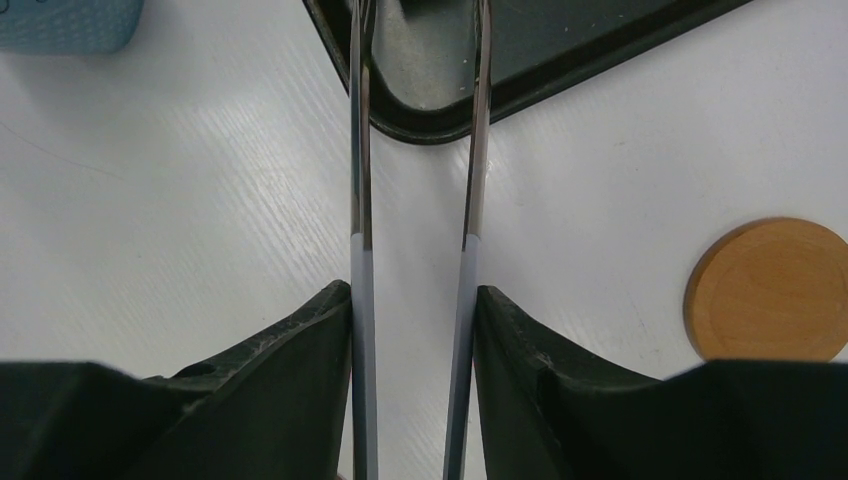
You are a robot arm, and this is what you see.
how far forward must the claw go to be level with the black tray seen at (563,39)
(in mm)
about 120 mm
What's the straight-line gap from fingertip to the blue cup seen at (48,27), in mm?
about 160 mm
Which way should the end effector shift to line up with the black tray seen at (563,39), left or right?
right
